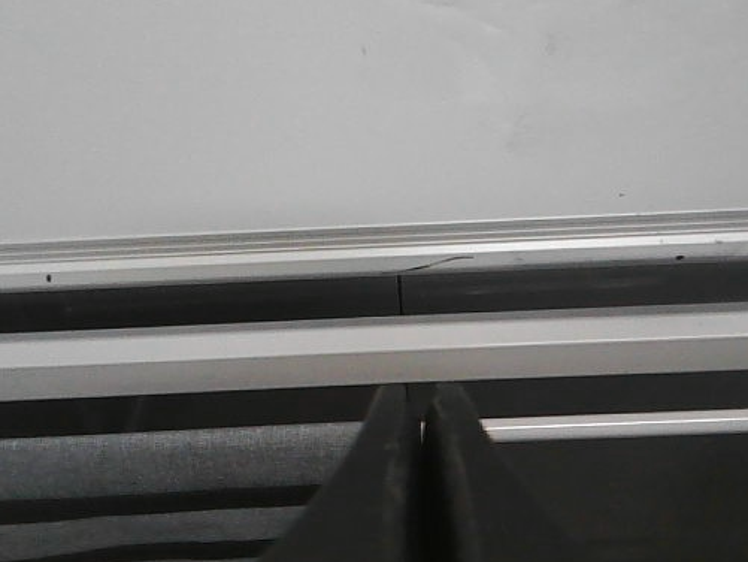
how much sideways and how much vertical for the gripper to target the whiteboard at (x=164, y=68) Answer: left by 7.6 centimetres; up by 3.8 centimetres
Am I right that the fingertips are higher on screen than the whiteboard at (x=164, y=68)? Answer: no
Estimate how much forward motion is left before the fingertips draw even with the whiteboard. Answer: roughly 13.4 centimetres
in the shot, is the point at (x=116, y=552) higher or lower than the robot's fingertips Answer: lower
